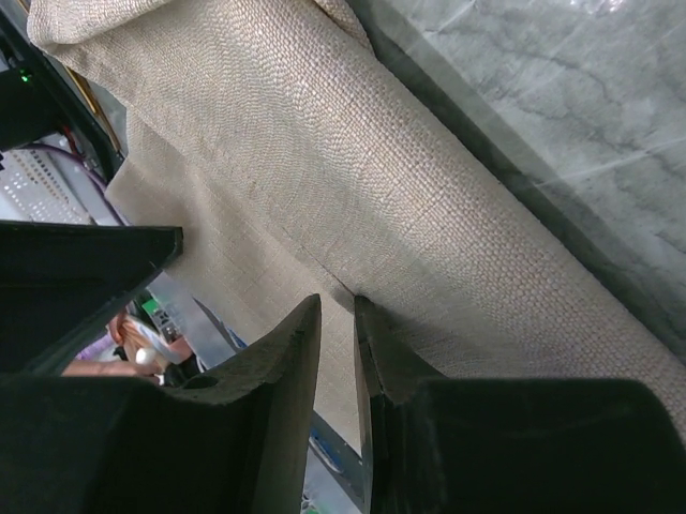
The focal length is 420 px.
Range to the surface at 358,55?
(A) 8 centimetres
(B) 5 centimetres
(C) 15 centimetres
A
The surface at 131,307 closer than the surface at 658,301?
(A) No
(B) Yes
A
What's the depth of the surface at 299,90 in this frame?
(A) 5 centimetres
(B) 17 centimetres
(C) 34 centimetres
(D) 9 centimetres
D
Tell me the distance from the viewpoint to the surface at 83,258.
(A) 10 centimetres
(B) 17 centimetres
B
